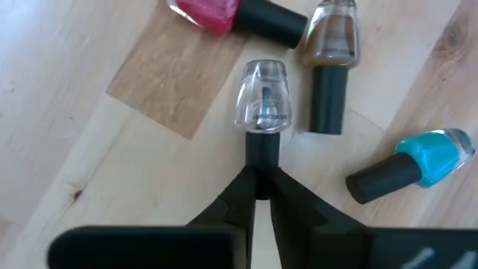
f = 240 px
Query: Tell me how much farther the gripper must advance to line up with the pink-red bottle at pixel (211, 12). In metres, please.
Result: 0.021m
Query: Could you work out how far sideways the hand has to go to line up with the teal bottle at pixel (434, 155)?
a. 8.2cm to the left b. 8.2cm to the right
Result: b.
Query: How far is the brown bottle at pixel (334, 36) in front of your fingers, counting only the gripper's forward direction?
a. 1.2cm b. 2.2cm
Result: b.
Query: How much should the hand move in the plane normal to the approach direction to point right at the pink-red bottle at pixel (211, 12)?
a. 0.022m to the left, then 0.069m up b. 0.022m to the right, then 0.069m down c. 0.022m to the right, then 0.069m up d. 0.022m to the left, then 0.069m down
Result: a.
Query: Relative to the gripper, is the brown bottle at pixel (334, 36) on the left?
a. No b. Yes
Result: a.
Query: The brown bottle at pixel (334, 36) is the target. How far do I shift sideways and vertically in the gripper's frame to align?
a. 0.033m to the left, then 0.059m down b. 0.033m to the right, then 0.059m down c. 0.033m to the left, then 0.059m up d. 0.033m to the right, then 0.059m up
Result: d.
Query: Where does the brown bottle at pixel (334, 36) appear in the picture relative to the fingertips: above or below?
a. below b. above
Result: b.
